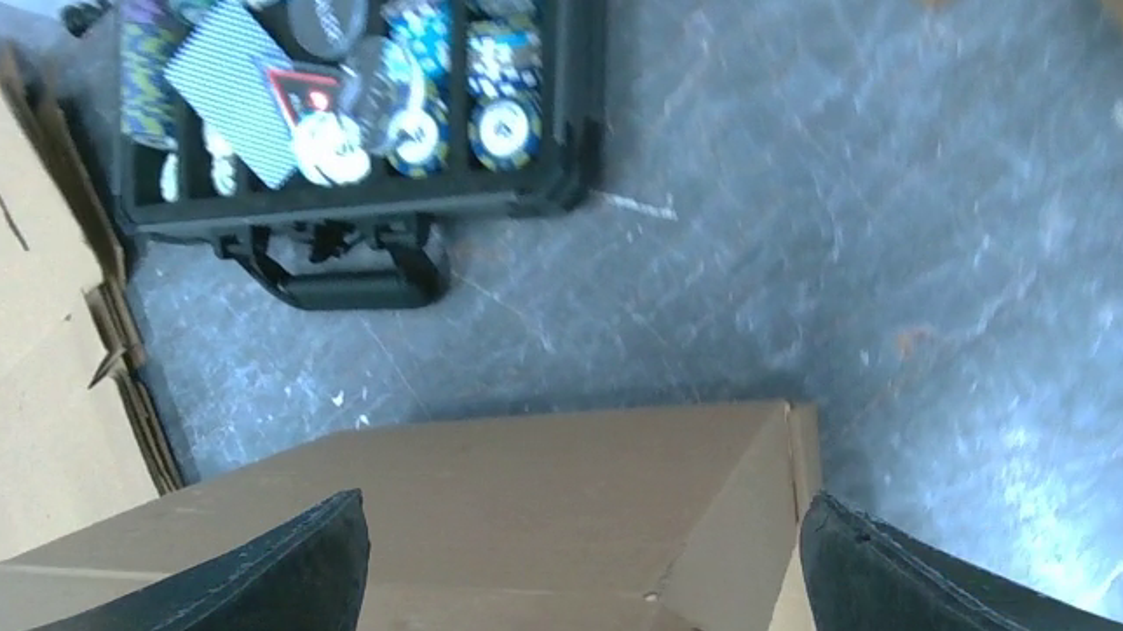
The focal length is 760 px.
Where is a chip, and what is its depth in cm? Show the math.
Pixel: (504, 121)
Endpoints: (506, 98), (506, 169)
Apparent span = 169 - 98 = 71 px
Actual span ~ 3.5 cm
Distance from the camera = focal length * actual span / apparent span = 760 * 3.5 / 71 = 37.5 cm
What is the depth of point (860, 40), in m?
0.357
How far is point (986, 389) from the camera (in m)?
0.345
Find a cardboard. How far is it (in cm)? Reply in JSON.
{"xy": [6, 427], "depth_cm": 63.5}
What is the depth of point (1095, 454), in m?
0.329
